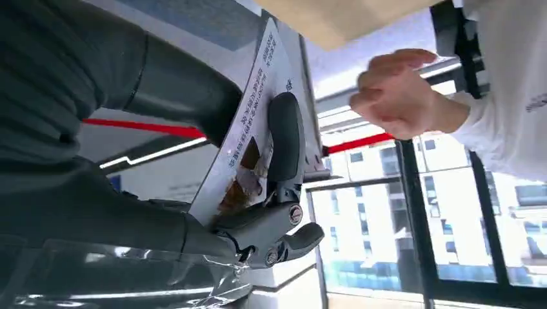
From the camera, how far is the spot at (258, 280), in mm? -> 3199
